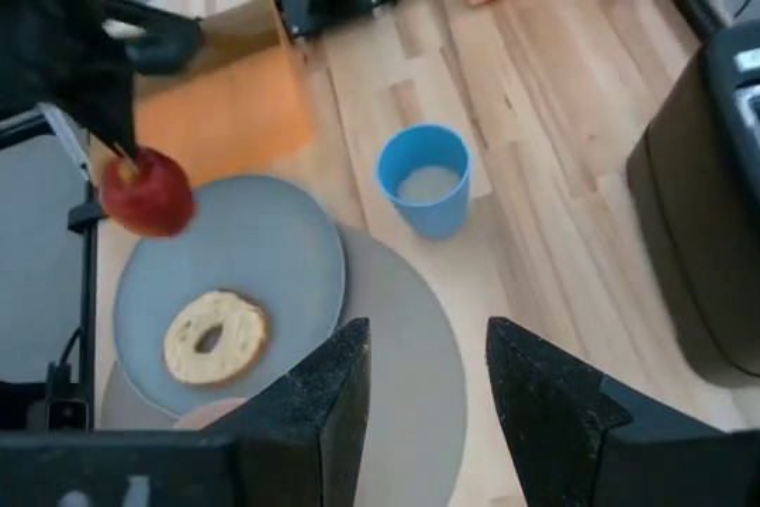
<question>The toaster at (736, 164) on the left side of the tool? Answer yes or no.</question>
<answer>No</answer>
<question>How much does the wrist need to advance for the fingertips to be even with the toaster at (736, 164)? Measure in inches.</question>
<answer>Around 7.2 in</answer>
